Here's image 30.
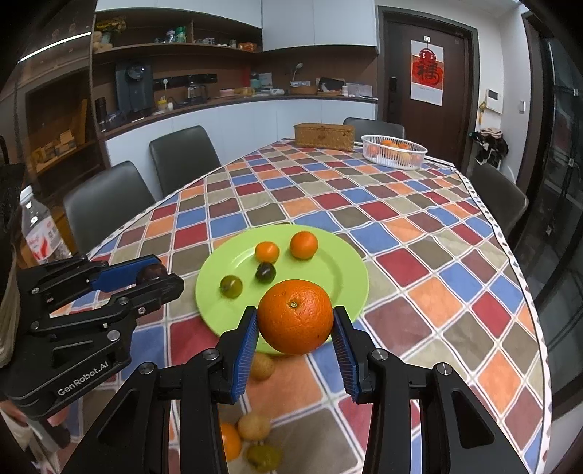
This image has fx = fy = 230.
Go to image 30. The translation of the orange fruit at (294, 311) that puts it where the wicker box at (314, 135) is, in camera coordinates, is 0.08 m right, 0.51 m up and 0.76 m forward.
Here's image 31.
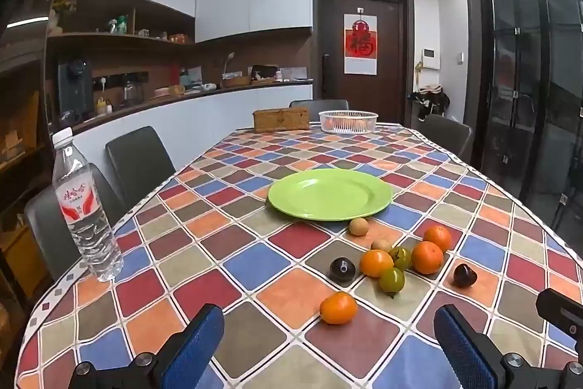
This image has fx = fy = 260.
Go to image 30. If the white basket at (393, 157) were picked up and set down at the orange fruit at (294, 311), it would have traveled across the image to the left.
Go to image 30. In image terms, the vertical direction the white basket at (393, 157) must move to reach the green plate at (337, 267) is down.
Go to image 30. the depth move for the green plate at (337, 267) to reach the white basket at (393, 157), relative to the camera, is farther
